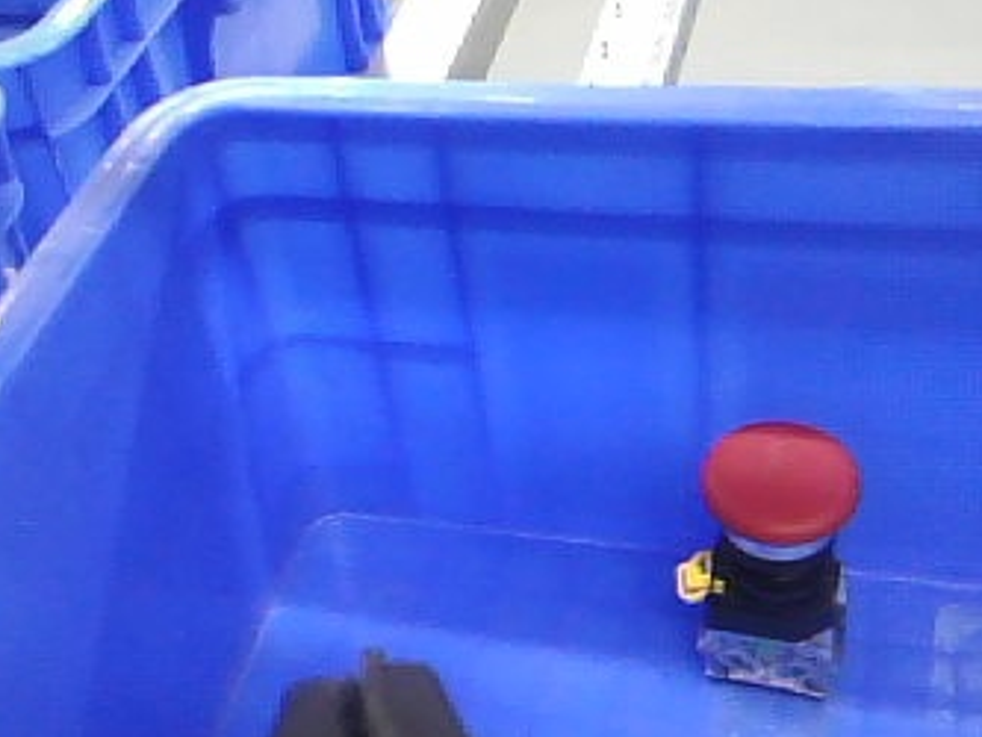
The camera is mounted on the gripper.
How wide do my fingers need to spread to hold the red button at (779, 479)? Roughly is fine. Roughly 4 cm.
What's the range from the camera to the red button at (779, 479)? Roughly is fine. 35 cm.
